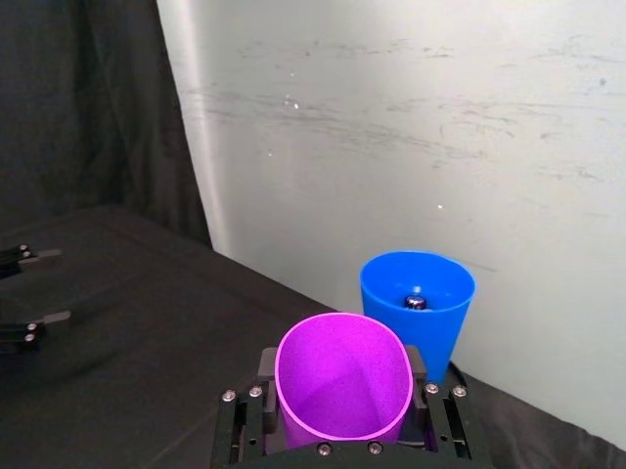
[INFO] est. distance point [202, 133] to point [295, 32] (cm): 39.7
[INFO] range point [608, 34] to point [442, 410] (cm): 51.7
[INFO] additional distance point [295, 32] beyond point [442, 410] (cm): 57.5
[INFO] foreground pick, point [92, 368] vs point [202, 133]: point [92, 368]
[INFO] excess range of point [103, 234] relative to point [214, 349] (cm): 26.2
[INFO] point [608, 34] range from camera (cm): 44.1
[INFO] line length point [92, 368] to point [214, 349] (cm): 12.2
